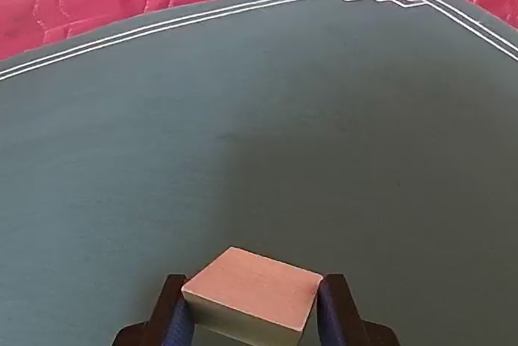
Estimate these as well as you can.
Query: What's the distance from my viewpoint to the tan wooden block at (258, 300)? (in centimetres) Just the number.
Result: 11
Query: Quick check: the tan wooden block at (258, 300) wider than 7 cm? Yes or no?
Result: no
